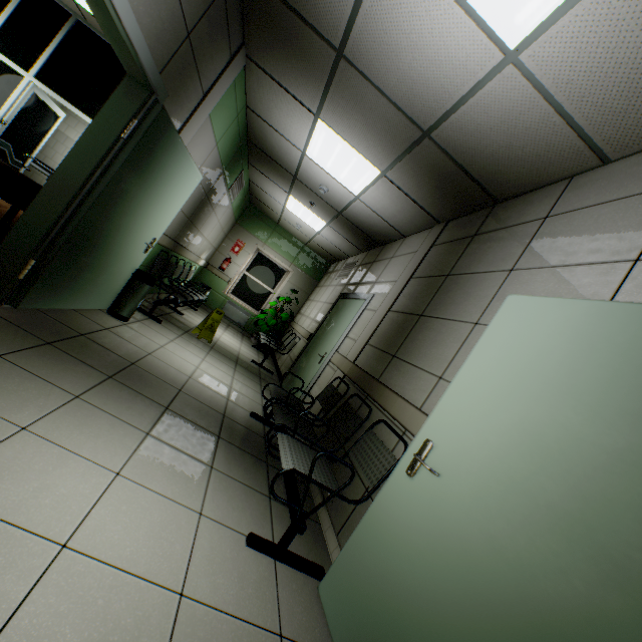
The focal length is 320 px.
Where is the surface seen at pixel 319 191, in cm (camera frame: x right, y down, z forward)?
(-2, -215, 532)

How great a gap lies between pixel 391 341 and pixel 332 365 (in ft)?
4.32

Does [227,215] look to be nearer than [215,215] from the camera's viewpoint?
No

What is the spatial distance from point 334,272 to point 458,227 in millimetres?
5195

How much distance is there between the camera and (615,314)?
1354mm

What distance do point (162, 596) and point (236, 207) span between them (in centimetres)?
803

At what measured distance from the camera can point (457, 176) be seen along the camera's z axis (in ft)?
10.4

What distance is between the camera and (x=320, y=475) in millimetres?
2088

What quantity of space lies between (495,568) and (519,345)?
99cm

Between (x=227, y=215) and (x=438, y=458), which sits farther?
(x=227, y=215)

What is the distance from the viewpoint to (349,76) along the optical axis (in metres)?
2.88

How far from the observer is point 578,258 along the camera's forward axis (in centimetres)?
195

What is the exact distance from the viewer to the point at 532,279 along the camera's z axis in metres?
2.17

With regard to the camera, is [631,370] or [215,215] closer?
[631,370]

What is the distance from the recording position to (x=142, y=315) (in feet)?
15.7

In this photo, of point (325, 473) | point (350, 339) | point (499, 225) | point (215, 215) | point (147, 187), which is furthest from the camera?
point (215, 215)

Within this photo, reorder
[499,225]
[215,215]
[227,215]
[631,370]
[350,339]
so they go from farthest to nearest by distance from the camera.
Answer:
[227,215]
[215,215]
[350,339]
[499,225]
[631,370]

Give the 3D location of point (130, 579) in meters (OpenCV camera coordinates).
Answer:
(-0.75, 1.02, 1.27)

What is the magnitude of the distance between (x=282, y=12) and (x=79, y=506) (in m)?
3.72

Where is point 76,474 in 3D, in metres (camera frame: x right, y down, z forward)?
(-1.18, 0.74, 1.55)

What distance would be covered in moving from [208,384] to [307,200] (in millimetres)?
4115

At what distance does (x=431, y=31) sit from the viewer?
212 cm

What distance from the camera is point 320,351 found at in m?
5.31
